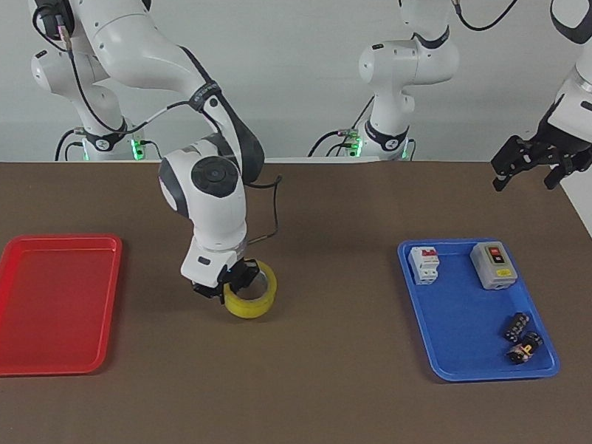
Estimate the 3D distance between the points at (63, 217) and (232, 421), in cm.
64.8
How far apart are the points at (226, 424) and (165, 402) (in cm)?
12.3
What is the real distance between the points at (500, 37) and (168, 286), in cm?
153.3
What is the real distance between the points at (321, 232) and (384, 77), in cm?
41.8
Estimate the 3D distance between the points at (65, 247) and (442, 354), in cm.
86.1
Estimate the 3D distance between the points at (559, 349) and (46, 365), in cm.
104.0
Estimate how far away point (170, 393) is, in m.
0.874
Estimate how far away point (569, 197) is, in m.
1.202
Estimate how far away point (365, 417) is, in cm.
85.6
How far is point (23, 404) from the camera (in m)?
0.857
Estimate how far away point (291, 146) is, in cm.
203.9
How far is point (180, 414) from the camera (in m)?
0.852
